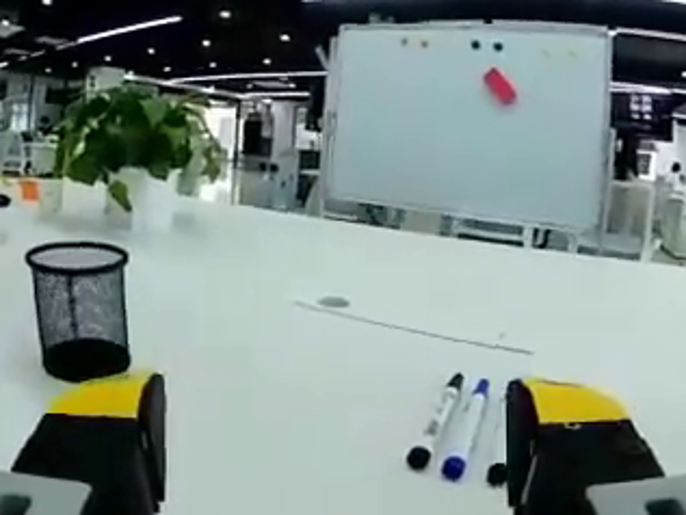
Checking the point at (353, 262) against the point at (327, 470), the one with less depth is the point at (327, 470).
Checking the point at (570, 334) against the point at (35, 228), the one with less depth is the point at (570, 334).
Checking the point at (24, 271) against the point at (312, 53), the one with less depth is the point at (24, 271).
